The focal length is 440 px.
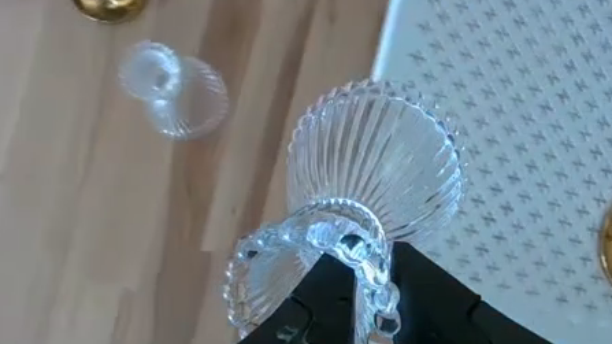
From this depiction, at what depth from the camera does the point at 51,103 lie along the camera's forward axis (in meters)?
0.391

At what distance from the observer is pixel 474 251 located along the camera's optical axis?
0.228 meters

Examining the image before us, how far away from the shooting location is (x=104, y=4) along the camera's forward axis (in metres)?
0.389

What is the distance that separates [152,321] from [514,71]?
338mm

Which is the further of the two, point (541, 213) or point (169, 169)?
point (169, 169)

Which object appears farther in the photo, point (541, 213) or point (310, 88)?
point (310, 88)

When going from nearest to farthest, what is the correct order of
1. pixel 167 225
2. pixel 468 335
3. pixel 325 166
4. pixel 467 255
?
pixel 468 335, pixel 325 166, pixel 467 255, pixel 167 225

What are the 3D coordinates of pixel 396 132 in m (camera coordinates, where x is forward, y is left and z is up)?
(0.152, -0.031, 0.014)

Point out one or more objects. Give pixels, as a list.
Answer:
- clear glass candle stick holder [367, 191]

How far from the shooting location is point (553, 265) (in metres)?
0.227

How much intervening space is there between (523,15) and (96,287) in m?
0.378

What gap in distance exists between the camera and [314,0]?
395 millimetres

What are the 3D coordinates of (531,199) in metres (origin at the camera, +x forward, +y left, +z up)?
(0.228, -0.120, -0.015)

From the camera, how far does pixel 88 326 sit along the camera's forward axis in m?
0.382

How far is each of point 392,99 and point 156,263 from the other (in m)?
0.298

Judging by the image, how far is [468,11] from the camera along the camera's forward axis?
0.768 ft

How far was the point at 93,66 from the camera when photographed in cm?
39.3

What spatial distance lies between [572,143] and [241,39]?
0.276 meters
